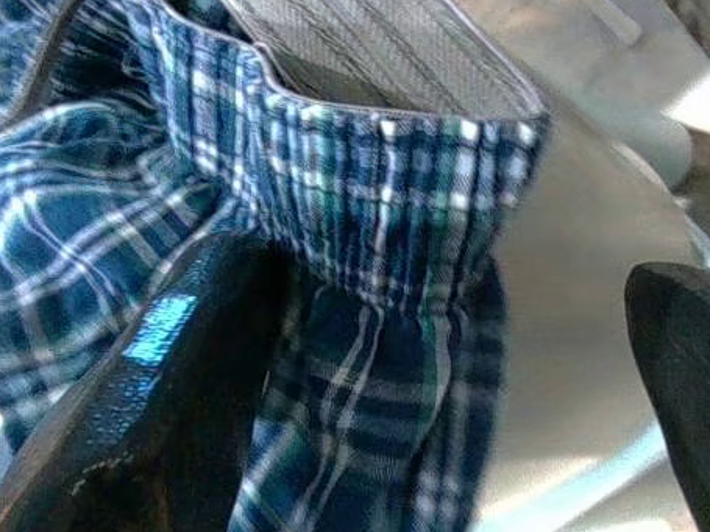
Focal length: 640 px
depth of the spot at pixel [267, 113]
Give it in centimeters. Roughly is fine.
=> 9
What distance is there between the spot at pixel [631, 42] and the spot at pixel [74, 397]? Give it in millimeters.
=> 767
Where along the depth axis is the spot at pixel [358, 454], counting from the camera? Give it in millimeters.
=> 94
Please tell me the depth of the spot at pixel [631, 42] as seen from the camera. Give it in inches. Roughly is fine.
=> 27
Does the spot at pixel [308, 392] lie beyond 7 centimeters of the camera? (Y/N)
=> Y
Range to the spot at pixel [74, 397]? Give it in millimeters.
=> 66
